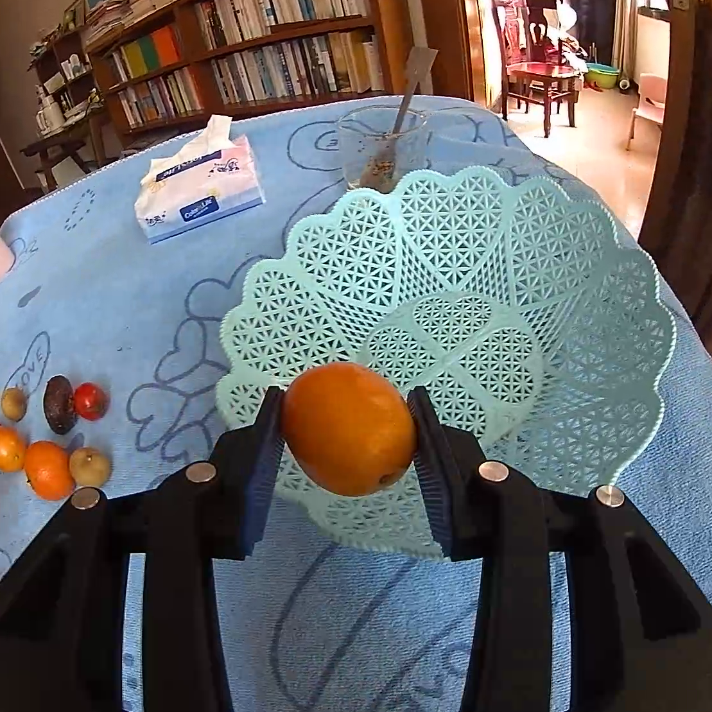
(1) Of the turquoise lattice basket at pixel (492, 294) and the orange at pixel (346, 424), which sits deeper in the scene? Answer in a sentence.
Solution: For the turquoise lattice basket at pixel (492, 294) versus the orange at pixel (346, 424), the deeper object is the turquoise lattice basket.
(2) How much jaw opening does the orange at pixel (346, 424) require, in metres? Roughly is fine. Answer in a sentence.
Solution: The breadth of the orange at pixel (346, 424) is about 0.03 m.
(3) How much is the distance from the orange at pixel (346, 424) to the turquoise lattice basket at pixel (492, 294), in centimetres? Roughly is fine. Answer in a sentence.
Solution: Going straight from the orange at pixel (346, 424) to the turquoise lattice basket at pixel (492, 294) covers 16 cm.
